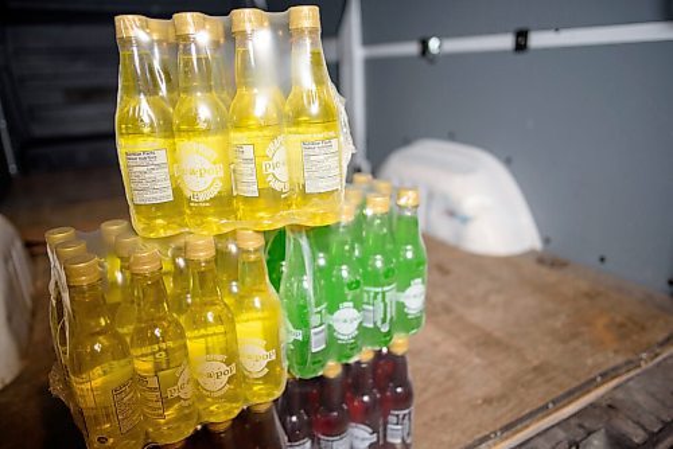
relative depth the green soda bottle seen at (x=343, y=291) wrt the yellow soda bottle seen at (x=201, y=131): 10.5 centimetres
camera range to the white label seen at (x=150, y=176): 64.2 centimetres
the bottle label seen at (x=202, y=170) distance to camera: 65.3 centimetres
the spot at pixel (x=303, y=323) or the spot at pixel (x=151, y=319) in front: the spot at pixel (x=151, y=319)
